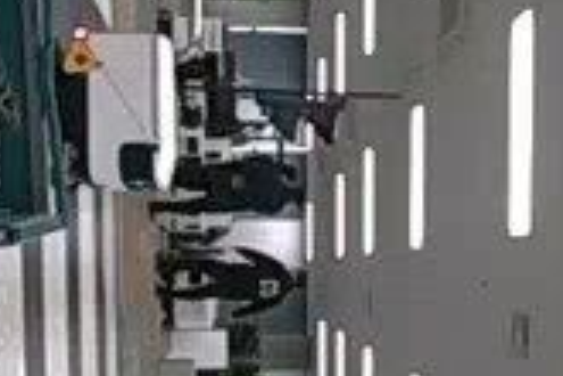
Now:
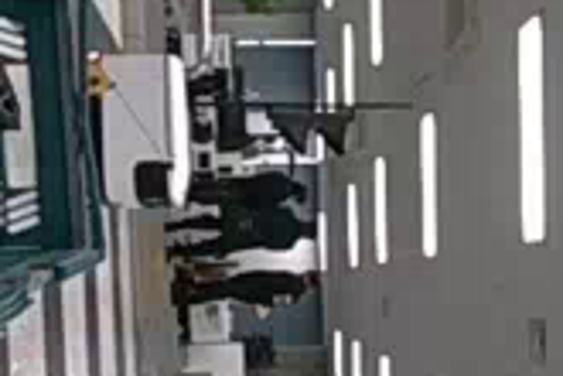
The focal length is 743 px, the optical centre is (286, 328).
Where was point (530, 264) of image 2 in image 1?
[518, 260]
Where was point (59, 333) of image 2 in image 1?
[40, 317]
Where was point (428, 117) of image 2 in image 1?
[418, 108]
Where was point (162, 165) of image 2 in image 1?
[147, 147]
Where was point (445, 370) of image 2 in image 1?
[429, 364]
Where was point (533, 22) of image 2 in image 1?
[526, 15]
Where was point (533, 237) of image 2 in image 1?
[520, 232]
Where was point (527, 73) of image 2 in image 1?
[518, 67]
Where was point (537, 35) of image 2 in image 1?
[529, 29]
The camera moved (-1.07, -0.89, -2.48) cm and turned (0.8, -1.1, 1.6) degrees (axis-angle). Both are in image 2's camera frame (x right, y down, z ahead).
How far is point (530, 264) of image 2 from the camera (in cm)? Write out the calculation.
In image 1: (518, 260)
Lens distortion: small
Without the rotation = (518, 260) rotated by (-0.8, 1.1, -1.6) degrees = (532, 263)
Disparity in x = 532 - 530 = 2 px, too small to triangulate
Estimated depth: about 441.2 cm
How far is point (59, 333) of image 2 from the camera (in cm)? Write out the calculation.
In image 1: (40, 317)
Lens distortion: small
Without the rotation = (40, 317) rotated by (-0.8, 1.1, -1.6) degrees = (56, 334)
Disparity in x = 56 - 59 = -3 px, too small to triangulate
Estimated depth: about 392.5 cm
